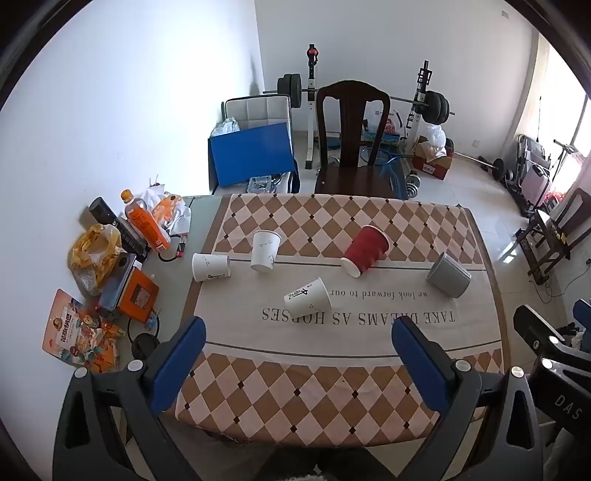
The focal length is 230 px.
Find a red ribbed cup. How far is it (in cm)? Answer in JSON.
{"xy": [364, 250], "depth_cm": 52.0}
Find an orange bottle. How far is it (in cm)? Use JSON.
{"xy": [146, 225], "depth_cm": 52.6}
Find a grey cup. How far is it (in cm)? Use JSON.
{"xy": [449, 275], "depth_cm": 46.6}
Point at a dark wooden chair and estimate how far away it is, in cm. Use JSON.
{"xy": [353, 147], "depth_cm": 124.7}
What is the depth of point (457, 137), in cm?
197.1
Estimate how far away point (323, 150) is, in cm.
128.9
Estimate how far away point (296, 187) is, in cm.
146.0
